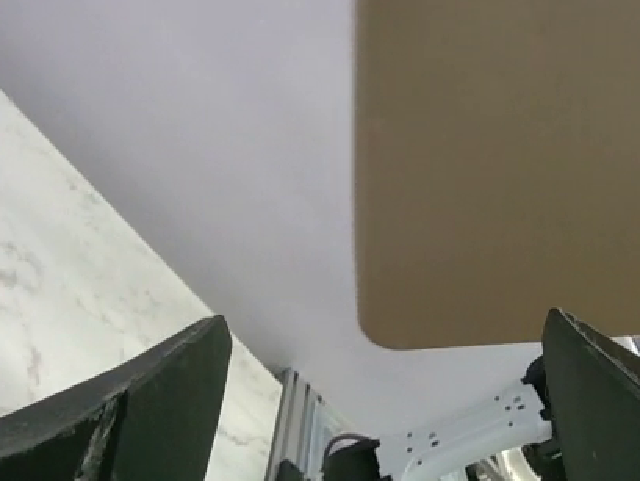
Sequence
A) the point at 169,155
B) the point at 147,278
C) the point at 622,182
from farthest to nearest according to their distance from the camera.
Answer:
1. the point at 169,155
2. the point at 147,278
3. the point at 622,182

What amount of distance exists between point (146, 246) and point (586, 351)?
81.0 centimetres

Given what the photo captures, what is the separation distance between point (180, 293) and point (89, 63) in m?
0.33

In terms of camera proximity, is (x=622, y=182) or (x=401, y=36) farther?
(x=622, y=182)

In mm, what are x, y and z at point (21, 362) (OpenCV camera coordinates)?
(-265, 109, 575)

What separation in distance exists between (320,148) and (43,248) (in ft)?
1.23

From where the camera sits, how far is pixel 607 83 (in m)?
0.23

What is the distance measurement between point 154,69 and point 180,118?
71mm

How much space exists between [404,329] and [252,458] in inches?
20.88

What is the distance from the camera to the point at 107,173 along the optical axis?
904mm

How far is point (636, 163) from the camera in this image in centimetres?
24.3

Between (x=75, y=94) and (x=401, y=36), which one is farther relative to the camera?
(x=75, y=94)

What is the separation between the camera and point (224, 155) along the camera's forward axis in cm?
88.7

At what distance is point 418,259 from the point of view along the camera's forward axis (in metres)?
0.28

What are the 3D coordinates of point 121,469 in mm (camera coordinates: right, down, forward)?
(-29, 34, 94)

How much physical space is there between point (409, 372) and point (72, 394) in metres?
0.95

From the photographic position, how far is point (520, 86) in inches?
9.06

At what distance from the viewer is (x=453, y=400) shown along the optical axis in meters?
1.02

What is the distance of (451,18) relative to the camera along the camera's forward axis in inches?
8.61

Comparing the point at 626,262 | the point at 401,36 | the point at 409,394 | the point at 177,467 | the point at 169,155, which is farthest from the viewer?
the point at 409,394

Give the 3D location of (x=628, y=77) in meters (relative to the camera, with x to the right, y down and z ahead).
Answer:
(0.118, -0.062, 0.223)

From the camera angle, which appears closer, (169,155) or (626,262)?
(626,262)

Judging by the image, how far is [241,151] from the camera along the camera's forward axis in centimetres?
88.4
